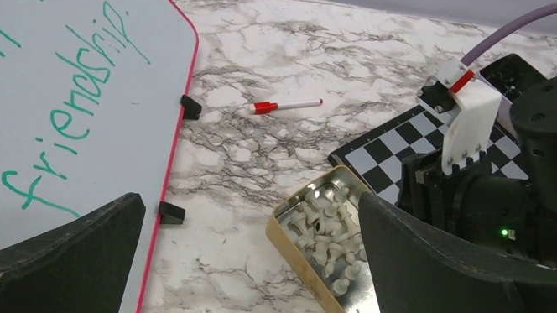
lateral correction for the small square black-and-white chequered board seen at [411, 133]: right
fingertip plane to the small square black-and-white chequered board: 27.2 centimeters
